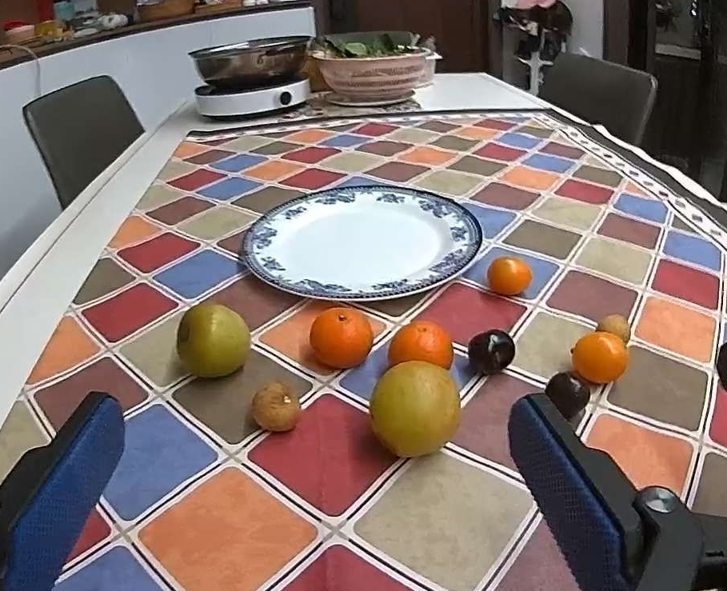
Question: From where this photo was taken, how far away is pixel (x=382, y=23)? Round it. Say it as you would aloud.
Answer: eighty-nine inches

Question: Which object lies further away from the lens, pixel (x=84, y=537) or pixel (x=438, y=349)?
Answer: pixel (x=438, y=349)

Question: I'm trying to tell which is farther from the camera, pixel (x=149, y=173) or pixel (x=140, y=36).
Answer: pixel (x=140, y=36)

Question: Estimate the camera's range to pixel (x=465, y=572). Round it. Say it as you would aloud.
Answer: eight inches

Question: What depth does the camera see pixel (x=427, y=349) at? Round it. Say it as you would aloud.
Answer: eleven inches

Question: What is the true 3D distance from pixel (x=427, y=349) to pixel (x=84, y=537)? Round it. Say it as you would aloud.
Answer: nine inches

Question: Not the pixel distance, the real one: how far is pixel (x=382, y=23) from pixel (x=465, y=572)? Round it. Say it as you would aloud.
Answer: one hundred one inches

